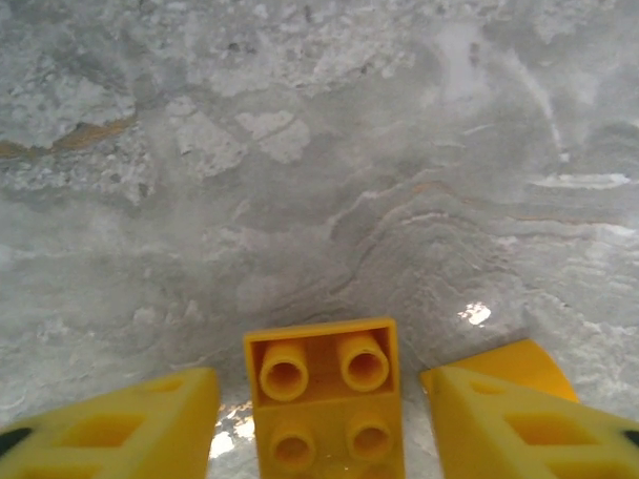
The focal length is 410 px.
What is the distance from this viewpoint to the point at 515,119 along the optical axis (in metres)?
0.100

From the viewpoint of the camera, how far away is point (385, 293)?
10.4 centimetres

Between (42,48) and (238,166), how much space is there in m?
0.050

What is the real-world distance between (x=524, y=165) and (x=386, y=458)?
0.250 ft

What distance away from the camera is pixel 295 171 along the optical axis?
98 millimetres

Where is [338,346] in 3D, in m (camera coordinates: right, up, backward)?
(0.004, -0.022, -0.086)

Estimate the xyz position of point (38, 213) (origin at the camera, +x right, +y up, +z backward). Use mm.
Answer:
(-66, 6, -95)

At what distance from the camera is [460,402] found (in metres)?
0.073

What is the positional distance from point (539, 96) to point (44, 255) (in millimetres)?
125

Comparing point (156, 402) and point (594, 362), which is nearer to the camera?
point (156, 402)

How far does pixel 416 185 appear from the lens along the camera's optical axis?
0.329 feet

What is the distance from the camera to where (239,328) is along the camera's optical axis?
102 millimetres

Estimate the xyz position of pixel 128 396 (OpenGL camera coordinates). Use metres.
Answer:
(-0.035, -0.029, -0.075)

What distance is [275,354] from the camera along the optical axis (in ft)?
0.270

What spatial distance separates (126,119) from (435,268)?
82 mm

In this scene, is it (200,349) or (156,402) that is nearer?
(156,402)

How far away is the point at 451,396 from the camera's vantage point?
7.8cm

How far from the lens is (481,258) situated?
0.104 m

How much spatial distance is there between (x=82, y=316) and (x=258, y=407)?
0.162 feet

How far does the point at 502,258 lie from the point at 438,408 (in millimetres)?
42

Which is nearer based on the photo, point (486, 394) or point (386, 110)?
point (486, 394)
